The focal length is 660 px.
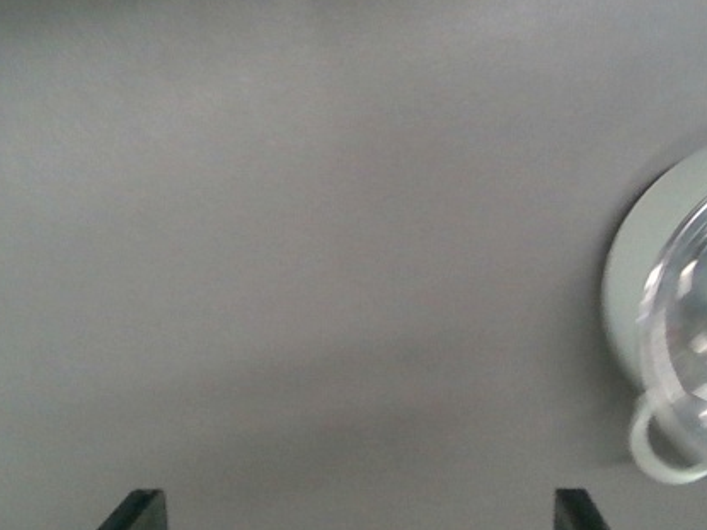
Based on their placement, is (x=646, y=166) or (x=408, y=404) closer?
(x=646, y=166)

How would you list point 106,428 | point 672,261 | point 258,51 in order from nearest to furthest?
1. point 672,261
2. point 258,51
3. point 106,428

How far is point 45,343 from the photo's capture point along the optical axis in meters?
0.663

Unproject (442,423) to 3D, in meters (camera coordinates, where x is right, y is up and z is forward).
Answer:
(0.084, -0.150, 0.619)

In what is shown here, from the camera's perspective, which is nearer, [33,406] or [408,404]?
[408,404]

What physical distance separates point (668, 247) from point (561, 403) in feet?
0.726

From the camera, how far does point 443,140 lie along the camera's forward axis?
56.3cm

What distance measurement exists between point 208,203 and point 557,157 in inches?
12.23

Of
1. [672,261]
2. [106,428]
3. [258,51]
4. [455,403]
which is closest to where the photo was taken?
[672,261]

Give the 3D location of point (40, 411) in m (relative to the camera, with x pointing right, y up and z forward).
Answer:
(-0.317, -0.149, 0.680)

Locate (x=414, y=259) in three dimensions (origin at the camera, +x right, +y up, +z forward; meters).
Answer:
(0.055, 0.004, 0.589)

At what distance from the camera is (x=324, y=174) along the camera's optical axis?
1.919 ft

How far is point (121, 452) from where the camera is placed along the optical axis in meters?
0.677

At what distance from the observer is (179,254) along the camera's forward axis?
2.039 ft

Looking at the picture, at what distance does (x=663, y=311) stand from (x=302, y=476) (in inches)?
15.05

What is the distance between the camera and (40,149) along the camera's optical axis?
0.620 meters

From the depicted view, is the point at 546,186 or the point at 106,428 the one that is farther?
the point at 106,428

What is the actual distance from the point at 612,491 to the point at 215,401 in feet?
1.285

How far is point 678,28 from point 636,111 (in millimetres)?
71

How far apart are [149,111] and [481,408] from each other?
0.404 metres

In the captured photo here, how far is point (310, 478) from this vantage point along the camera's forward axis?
2.135 ft

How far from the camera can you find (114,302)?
2.106 feet

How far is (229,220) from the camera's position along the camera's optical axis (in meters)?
0.607
